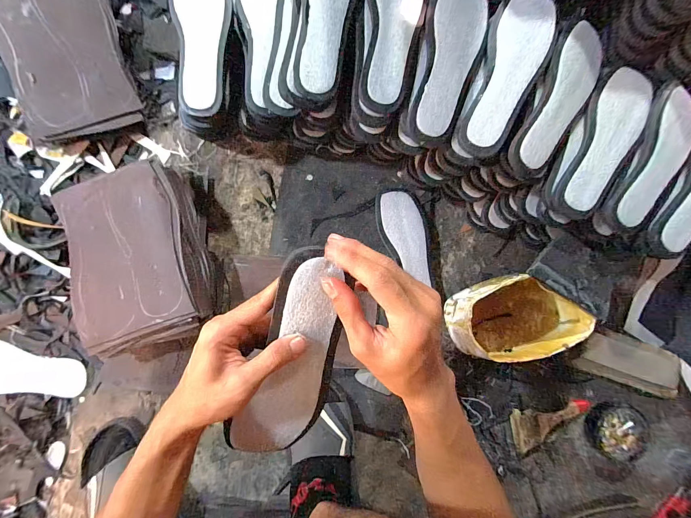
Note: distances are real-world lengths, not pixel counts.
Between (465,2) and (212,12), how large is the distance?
36.7 centimetres

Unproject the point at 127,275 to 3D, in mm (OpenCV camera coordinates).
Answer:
(-331, 26, 472)

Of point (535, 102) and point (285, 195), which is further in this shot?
point (285, 195)

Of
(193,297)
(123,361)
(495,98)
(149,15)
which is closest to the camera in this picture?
(495,98)

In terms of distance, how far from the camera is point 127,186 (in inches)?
19.53

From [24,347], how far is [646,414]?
1132 millimetres

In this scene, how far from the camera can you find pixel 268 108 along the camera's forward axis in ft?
1.57

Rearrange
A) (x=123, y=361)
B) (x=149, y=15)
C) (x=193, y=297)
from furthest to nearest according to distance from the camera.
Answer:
1. (x=149, y=15)
2. (x=123, y=361)
3. (x=193, y=297)

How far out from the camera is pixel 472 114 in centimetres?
43.5

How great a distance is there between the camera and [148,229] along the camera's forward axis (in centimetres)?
48.2

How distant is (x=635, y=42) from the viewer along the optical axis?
0.47m

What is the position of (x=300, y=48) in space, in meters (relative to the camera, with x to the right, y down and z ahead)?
(-0.061, -0.285, 0.420)

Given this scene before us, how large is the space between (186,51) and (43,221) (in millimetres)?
415

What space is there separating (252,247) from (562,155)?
20.63 inches

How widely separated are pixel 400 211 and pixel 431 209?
7.4 centimetres

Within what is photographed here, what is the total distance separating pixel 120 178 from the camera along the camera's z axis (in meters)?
0.50

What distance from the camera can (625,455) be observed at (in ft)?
1.86

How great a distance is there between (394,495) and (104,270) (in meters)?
0.60

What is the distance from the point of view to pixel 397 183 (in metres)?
0.59

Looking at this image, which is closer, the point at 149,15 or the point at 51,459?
the point at 51,459

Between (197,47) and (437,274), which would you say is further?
(437,274)

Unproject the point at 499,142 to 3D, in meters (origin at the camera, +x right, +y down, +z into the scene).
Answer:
(0.215, -0.162, 0.431)

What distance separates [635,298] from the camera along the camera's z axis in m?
0.64
